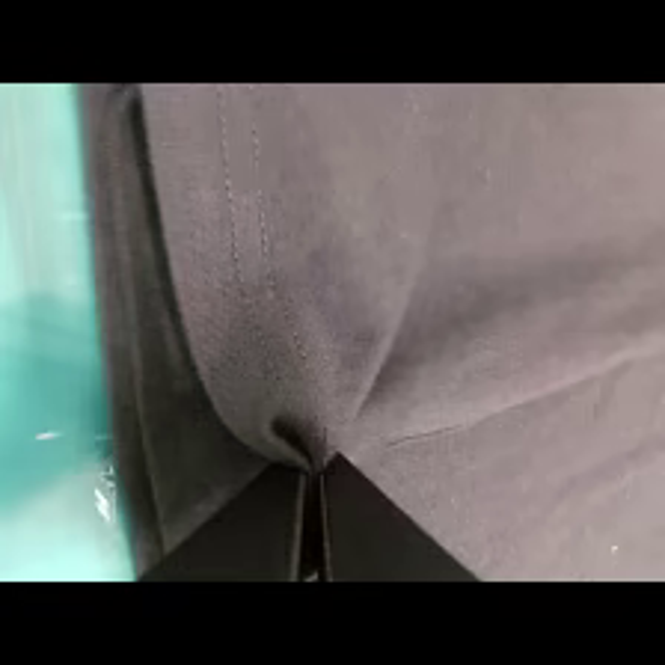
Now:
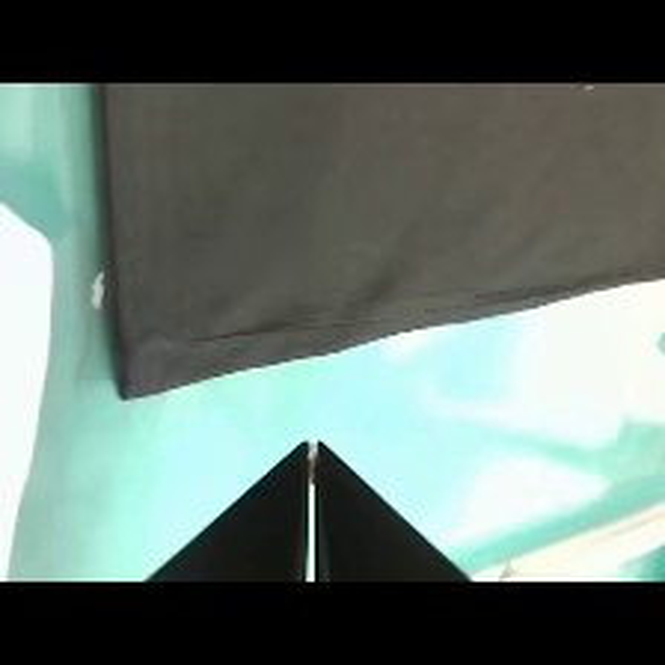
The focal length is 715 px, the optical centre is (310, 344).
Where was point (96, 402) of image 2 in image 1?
out of view
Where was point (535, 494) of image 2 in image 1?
out of view
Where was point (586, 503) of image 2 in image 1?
out of view
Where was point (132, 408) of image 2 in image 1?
out of view
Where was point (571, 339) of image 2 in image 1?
out of view
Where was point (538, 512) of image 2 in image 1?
out of view
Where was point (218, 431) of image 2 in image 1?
out of view
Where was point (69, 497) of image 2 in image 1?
out of view
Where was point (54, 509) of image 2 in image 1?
out of view
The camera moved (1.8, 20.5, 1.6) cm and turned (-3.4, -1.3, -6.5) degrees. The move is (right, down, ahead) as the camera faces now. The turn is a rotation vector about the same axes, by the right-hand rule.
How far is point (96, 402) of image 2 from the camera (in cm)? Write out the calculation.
Same point in image 1: out of view, so can't triangulate
Depth by eye ≈ 26.1 cm
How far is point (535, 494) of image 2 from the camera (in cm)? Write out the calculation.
Same point in image 1: out of view, so can't triangulate
Depth by eye ≈ 43.7 cm
